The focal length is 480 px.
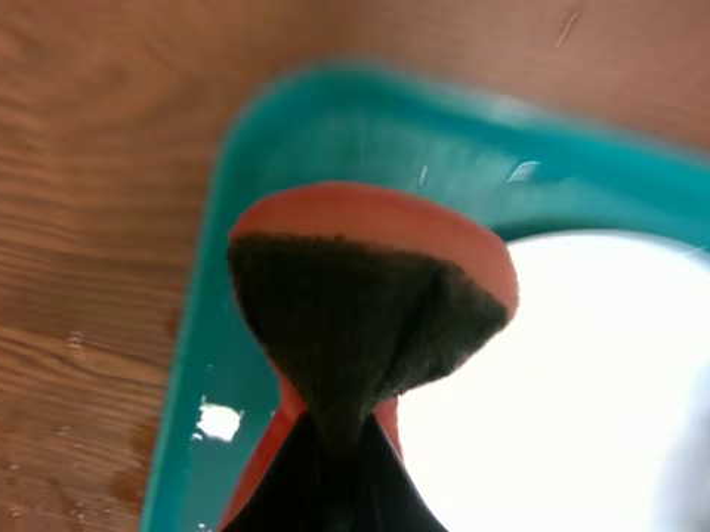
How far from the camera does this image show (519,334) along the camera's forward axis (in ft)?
0.645

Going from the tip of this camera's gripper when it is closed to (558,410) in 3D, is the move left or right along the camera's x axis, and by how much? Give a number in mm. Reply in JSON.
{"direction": "right", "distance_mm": 91}

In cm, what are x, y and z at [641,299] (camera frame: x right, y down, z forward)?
(11.3, 1.3, 19.4)

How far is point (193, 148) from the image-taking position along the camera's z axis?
18.7 cm

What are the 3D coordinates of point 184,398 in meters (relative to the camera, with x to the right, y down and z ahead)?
(-0.078, 0.060, 0.215)

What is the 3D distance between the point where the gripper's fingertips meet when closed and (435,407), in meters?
0.120

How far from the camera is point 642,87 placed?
0.180m

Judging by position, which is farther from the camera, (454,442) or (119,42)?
(454,442)

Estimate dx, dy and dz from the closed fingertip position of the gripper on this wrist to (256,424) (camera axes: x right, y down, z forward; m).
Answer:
(-0.040, 0.038, 0.121)

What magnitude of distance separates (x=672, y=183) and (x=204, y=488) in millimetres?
240

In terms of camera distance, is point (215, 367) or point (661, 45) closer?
point (661, 45)

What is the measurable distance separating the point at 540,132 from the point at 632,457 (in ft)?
0.480

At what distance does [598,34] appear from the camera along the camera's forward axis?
0.577 ft

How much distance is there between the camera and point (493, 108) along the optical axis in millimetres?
182

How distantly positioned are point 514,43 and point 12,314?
23.6cm

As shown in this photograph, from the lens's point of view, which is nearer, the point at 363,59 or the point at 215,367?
the point at 363,59

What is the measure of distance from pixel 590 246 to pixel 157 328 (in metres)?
0.183

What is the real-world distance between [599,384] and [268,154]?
0.166m

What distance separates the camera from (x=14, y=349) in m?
0.211

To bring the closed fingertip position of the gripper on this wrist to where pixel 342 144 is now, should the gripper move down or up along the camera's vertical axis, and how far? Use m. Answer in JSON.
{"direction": "up", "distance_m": 0.081}

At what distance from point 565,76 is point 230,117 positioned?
12.7cm

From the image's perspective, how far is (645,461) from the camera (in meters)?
0.213

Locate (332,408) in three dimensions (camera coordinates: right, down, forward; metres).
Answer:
(-0.004, 0.025, 0.083)

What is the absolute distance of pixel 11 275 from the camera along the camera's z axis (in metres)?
0.201

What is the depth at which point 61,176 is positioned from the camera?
190mm
